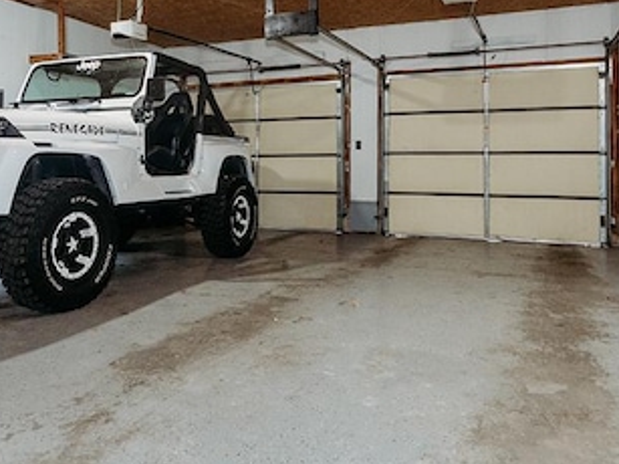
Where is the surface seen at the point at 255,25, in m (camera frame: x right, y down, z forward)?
(-0.92, -3.37, 8.83)

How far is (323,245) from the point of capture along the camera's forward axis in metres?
7.84

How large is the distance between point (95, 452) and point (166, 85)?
3.90 m

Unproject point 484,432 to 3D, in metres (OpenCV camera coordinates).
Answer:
(0.65, 0.75, 2.27)

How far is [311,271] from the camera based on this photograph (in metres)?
5.75

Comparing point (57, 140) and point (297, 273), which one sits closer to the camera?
point (57, 140)

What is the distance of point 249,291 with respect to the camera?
4.71 meters

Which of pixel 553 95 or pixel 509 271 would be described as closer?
pixel 509 271

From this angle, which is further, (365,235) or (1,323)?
(365,235)

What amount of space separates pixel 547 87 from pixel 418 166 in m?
2.09

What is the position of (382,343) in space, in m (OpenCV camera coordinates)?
(0.40, 0.63, 3.34)

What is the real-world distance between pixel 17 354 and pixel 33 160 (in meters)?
1.38

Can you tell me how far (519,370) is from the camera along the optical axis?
9.80 ft

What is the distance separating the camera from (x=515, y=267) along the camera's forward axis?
6.28 meters

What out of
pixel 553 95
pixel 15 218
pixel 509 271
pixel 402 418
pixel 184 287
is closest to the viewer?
pixel 402 418

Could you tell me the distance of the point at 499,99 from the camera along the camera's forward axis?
8.47 m

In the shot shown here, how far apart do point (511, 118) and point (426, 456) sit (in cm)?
726

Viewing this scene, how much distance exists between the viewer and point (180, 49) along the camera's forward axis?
10.3 m

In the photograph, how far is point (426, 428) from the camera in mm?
2274

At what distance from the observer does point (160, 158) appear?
16.8 feet

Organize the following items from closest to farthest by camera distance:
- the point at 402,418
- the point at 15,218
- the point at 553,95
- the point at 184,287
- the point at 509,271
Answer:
the point at 402,418
the point at 15,218
the point at 184,287
the point at 509,271
the point at 553,95

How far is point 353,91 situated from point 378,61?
24.0 inches

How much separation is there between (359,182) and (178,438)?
7461mm
